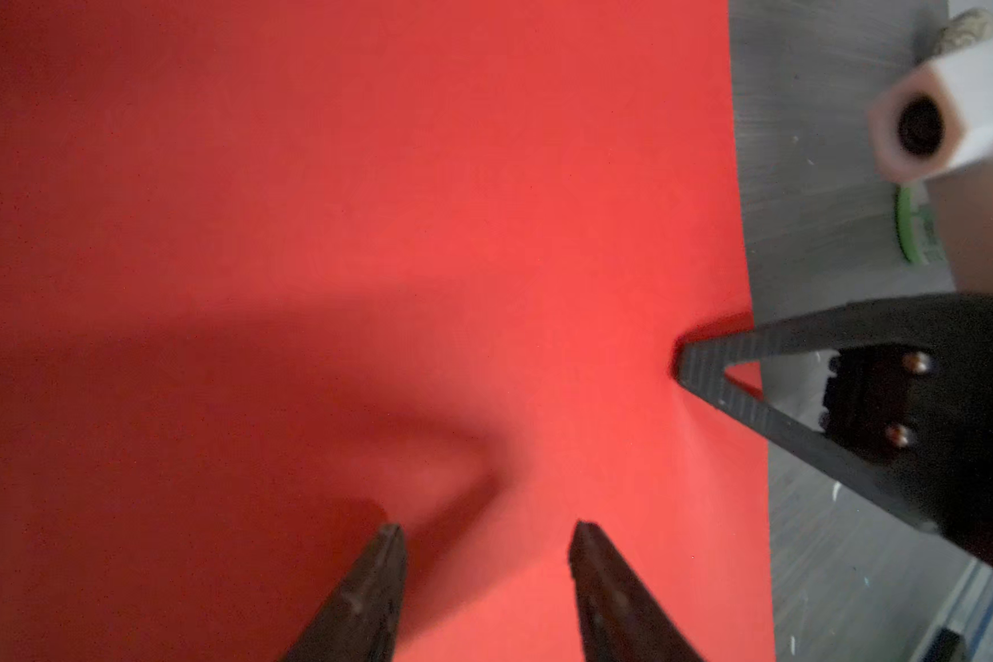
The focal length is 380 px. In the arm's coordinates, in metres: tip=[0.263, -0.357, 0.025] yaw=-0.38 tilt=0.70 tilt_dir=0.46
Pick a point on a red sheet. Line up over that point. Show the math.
Red sheet: at (330, 253)
Going straight down, the gripper lands at: (460, 531)
Offset right in the image: about -0.033 m
Offset up in the image: about 0.067 m
Image right, in the arm's axes = (cos(yaw), sin(yaw)) = (cos(-0.38), sin(-0.38)) = (0.929, -0.371)
Image up, in the arm's axes = (-sin(yaw), cos(yaw)) = (0.371, 0.929)
Move = offset right * image right + offset up * image up = -0.033 * (0.929, -0.371) + 0.067 * (0.371, 0.929) = (-0.006, 0.074) m
Goal = tip + move = (0.263, -0.357) + (-0.006, 0.074) = (0.257, -0.283) m
Distance to move = sqrt((-0.006)^2 + 0.074^2) = 0.074 m
Lined up to begin with (within 0.02 m)? 0.074 >= 0.02, so no
